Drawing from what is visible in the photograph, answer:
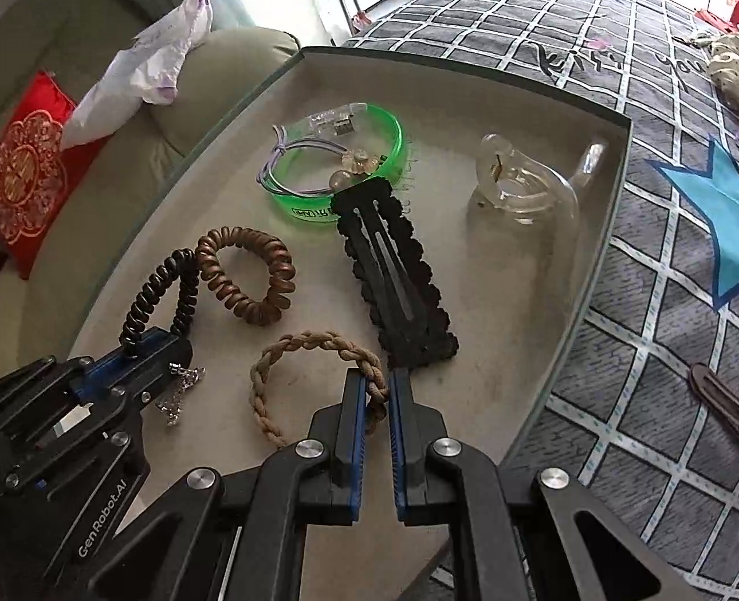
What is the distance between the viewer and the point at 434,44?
213 millimetres

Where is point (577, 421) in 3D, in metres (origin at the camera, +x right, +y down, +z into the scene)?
(0.077, 0.046, 0.110)

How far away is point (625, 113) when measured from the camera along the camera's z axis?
15.1 cm

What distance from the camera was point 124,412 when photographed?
4.15 inches

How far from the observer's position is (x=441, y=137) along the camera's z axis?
0.168 meters

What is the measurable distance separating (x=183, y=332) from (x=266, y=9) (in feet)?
3.329

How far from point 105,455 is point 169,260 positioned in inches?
3.54

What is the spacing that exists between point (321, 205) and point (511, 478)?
132 millimetres

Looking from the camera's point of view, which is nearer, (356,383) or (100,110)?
(356,383)

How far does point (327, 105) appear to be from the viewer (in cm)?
20.0

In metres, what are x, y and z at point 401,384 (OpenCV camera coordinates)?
(0.010, 0.026, 0.106)

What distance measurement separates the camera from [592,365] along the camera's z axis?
0.381 feet

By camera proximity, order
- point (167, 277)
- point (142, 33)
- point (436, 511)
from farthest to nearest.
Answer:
1. point (142, 33)
2. point (167, 277)
3. point (436, 511)

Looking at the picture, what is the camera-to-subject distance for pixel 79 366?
0.119 meters

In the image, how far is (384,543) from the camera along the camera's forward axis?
0.109 metres

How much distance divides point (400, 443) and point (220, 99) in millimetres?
480

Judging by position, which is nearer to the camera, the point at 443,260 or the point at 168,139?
the point at 443,260

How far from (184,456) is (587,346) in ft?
0.607

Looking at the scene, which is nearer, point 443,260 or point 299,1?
point 443,260

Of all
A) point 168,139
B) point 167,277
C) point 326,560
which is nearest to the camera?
point 326,560

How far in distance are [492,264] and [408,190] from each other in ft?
0.179

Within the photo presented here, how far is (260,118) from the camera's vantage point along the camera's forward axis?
0.198 meters

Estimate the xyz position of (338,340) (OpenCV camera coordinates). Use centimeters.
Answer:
(-1.1, 1.5, 12.8)
